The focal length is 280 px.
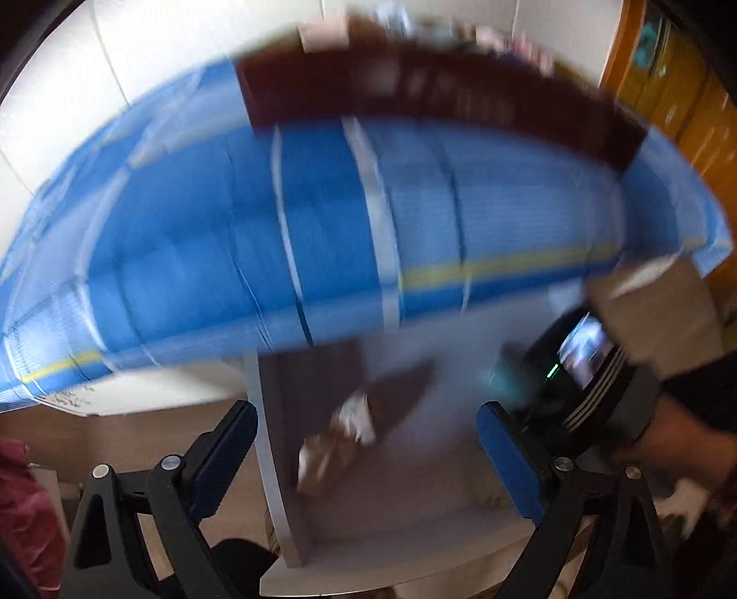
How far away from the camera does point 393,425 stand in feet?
1.073

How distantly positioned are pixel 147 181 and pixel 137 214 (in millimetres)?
26

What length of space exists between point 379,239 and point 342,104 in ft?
0.245

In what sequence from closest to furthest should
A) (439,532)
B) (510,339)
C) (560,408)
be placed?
(560,408) < (439,532) < (510,339)

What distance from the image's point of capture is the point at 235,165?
0.115 m

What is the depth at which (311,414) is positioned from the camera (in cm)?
33.2

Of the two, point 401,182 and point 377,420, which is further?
point 377,420

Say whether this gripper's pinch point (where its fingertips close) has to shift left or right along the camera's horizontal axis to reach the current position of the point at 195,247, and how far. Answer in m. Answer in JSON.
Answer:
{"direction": "left", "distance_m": 0.076}

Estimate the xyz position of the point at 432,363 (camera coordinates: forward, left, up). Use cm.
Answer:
(36.2, -8.6, -5.7)

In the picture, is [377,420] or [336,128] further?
[377,420]

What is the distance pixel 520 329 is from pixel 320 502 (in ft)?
1.194

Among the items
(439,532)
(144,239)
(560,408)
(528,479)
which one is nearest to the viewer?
(528,479)

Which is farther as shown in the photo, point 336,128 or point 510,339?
point 510,339

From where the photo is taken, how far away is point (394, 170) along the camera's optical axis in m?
0.114

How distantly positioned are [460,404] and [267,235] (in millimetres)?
313

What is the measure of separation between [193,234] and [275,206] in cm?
4.1

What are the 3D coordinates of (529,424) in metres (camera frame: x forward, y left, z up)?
(0.185, -0.127, -0.081)

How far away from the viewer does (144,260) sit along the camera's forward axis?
0.105 m

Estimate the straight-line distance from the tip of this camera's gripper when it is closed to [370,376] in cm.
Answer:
22.7

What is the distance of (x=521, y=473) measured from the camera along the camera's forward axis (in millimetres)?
69

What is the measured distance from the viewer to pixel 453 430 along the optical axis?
32.2cm

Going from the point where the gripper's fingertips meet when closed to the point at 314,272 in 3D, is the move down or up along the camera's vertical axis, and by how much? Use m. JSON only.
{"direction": "up", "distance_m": 0.055}

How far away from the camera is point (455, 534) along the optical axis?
258mm

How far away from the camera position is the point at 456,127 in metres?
0.123

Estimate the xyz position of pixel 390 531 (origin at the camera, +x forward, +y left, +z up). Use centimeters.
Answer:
(26.7, -2.9, -25.1)

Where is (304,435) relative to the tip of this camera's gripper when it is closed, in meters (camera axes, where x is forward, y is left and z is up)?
(0.190, 0.075, -0.105)

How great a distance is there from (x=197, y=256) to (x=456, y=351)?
0.334 meters
